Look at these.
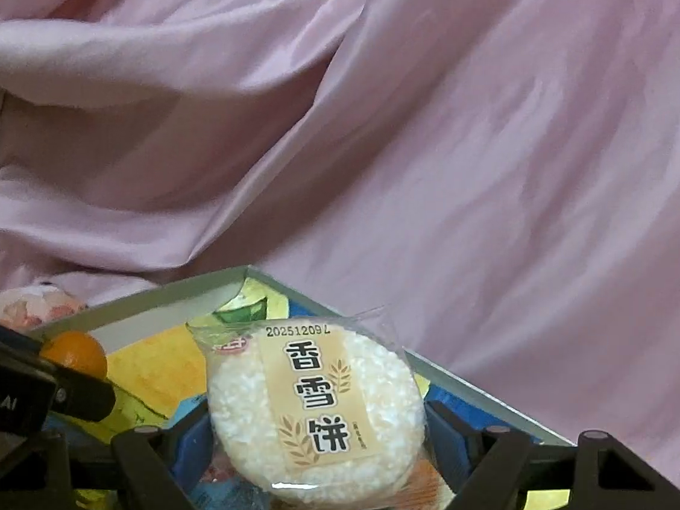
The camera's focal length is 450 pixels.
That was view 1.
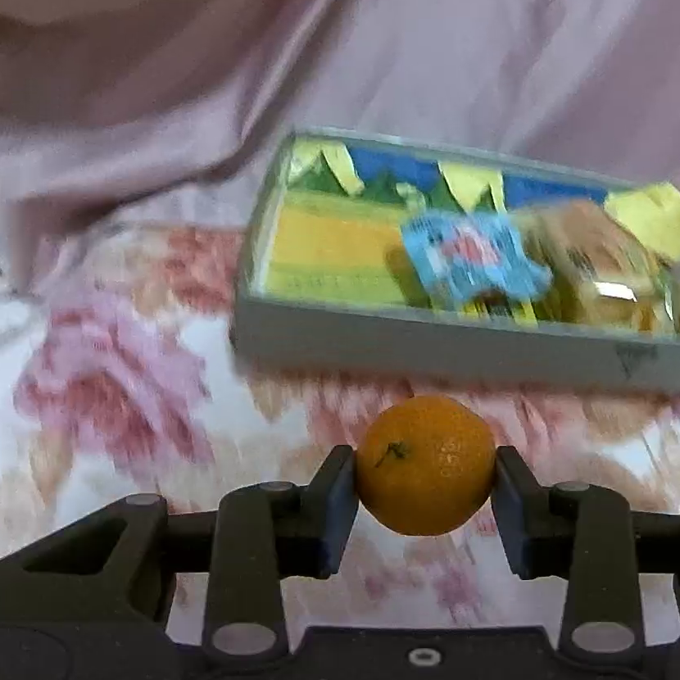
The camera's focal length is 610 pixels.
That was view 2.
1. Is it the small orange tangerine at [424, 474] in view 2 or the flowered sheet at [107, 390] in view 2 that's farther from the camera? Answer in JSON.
{"result": "flowered sheet"}
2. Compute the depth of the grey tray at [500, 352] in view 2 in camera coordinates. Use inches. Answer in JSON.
{"result_in": 10.6}
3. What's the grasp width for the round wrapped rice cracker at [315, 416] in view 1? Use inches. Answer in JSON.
{"result_in": 2.4}
